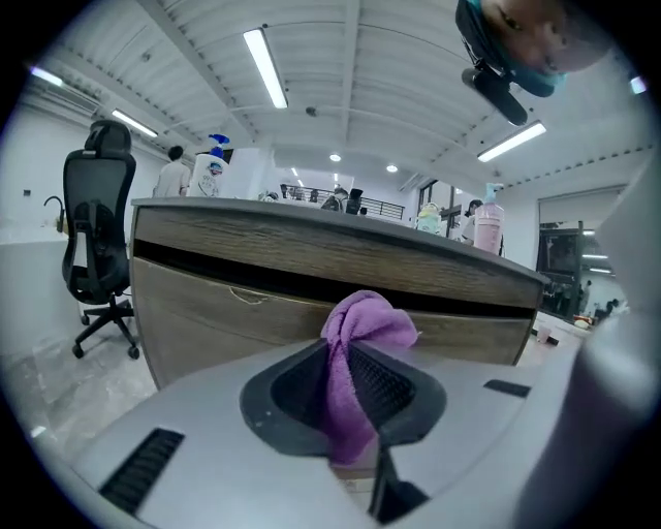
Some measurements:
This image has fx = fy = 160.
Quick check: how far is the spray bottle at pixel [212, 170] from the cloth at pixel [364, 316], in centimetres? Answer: 37.2 centimetres
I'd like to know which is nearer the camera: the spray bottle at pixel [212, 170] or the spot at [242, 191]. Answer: the spray bottle at pixel [212, 170]
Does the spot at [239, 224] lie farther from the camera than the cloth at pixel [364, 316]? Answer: yes
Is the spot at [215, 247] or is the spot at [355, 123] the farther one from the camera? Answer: the spot at [355, 123]
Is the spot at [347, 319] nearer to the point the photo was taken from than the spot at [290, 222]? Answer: yes
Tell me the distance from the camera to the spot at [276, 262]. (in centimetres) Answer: 15.4 centimetres
